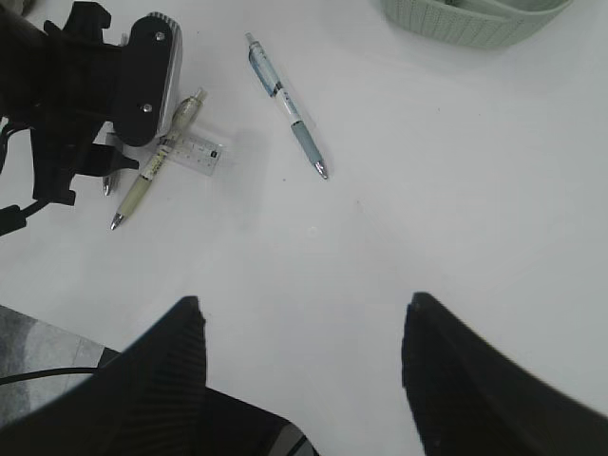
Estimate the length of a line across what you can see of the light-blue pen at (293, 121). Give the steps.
True span ~ 15.2 cm
Opposite edges: (246, 37), (326, 179)
Apparent span = sqrt((326 - 246)**2 + (179 - 37)**2) = 163 px
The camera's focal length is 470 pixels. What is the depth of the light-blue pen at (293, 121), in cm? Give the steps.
Depth = focal length * true span / apparent span = 470 * 15.2 / 163 = 43.8 cm
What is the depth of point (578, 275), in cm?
38.2
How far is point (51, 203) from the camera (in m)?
0.433
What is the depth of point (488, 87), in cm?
40.3
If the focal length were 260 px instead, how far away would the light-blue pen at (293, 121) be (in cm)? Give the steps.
Depth = focal length * true span / apparent span = 260 * 15.2 / 163 = 24.2 cm
